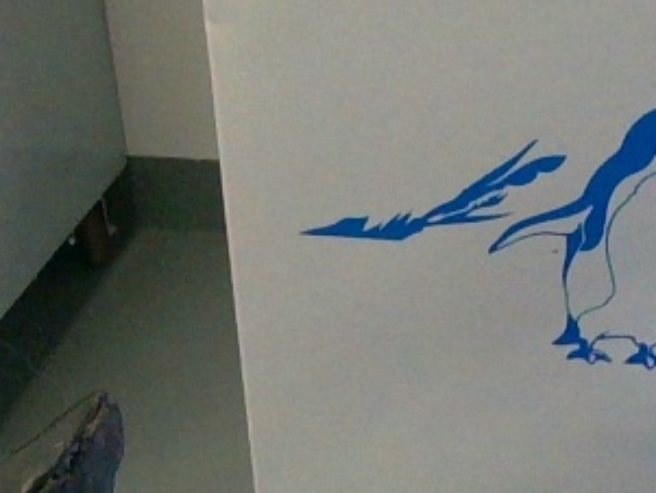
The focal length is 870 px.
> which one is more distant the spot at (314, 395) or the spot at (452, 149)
the spot at (314, 395)
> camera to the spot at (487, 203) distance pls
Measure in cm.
34.6 cm
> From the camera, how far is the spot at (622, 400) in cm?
37.7 cm
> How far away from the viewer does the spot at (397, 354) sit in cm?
39.5 cm
